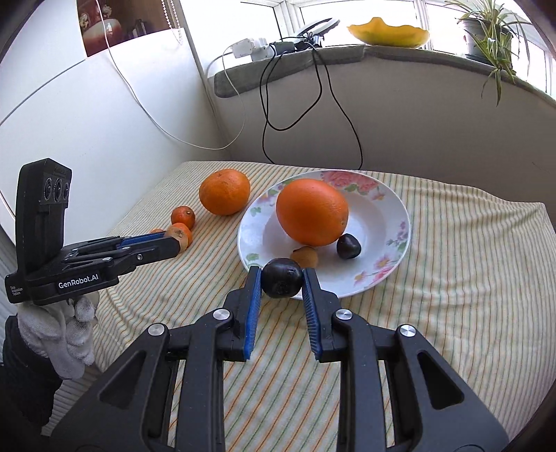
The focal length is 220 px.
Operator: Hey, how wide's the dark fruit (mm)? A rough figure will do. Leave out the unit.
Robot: 22
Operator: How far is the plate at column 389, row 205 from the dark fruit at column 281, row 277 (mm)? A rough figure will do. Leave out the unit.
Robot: 159
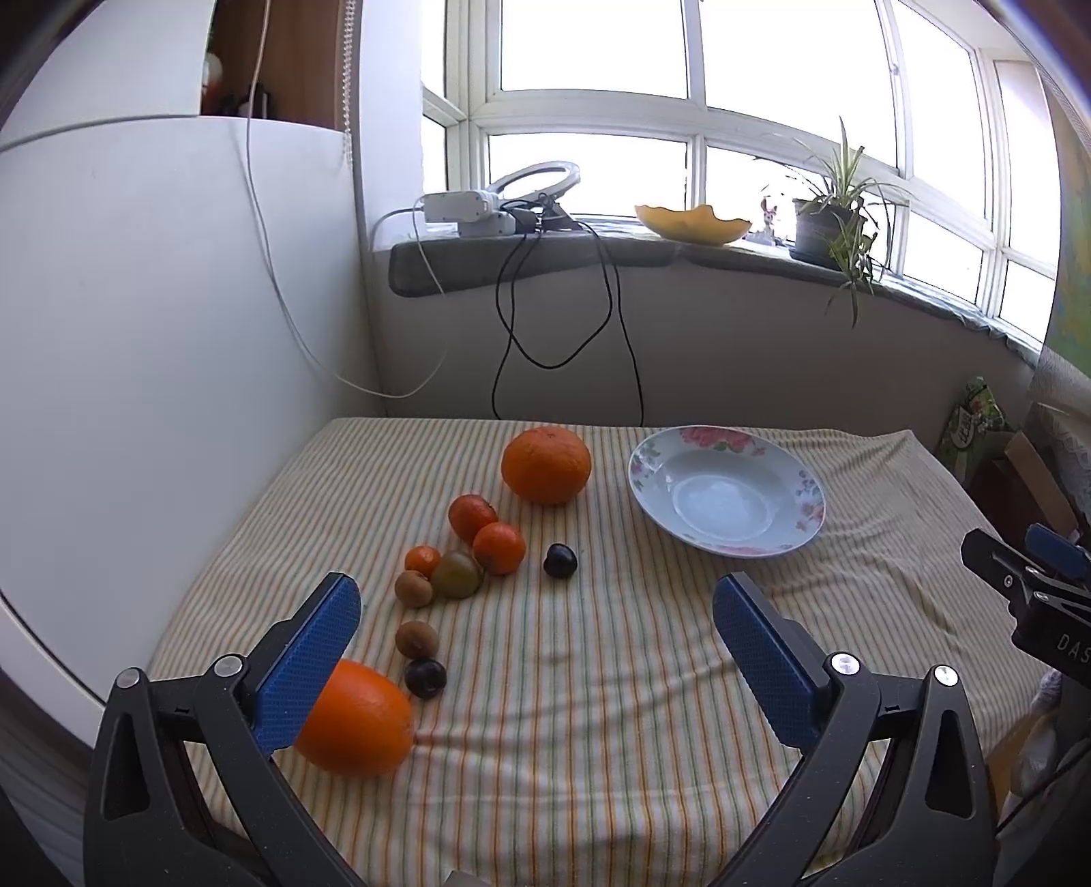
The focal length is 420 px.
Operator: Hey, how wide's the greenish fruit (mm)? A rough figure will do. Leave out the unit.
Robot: 30
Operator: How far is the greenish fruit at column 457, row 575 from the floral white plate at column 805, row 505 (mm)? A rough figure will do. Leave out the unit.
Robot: 281
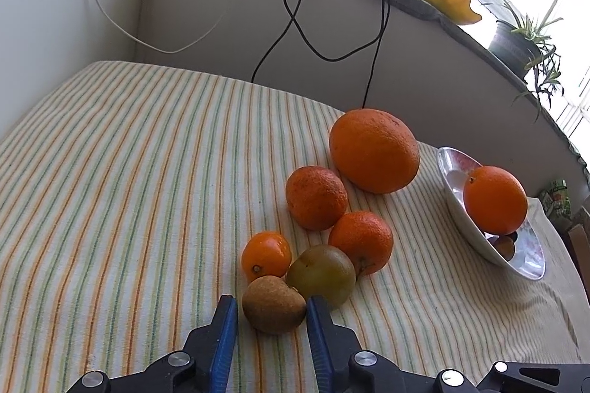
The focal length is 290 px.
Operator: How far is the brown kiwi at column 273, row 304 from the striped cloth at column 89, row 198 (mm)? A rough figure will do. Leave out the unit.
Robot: 114
